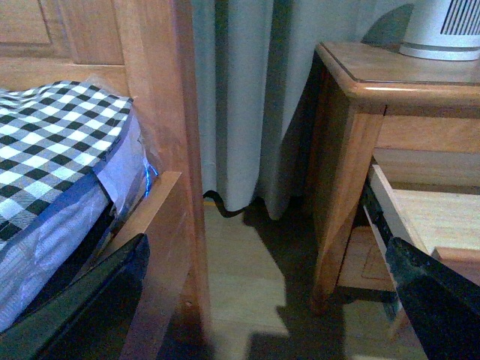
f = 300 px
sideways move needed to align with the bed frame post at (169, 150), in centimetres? Left 9.1 cm
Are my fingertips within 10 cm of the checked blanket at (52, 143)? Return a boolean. False
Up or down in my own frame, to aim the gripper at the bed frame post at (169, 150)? Down
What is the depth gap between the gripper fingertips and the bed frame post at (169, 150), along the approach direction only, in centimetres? Roughly 24.6 cm
